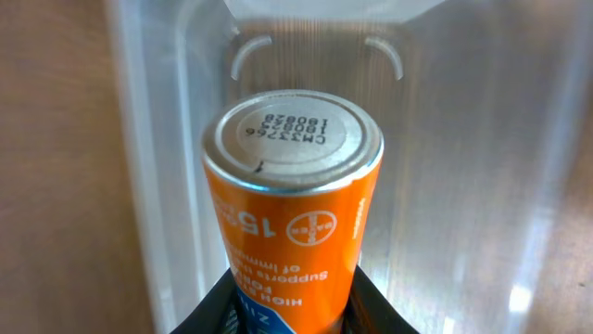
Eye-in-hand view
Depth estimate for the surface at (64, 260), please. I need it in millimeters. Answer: 212 millimeters
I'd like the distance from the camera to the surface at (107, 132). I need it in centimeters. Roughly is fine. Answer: 19 centimeters
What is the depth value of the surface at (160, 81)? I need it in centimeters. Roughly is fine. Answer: 18 centimeters
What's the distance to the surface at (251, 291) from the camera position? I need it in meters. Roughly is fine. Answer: 0.07 meters
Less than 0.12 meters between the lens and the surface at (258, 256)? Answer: yes
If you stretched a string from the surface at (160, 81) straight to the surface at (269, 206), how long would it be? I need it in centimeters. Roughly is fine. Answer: 16 centimeters
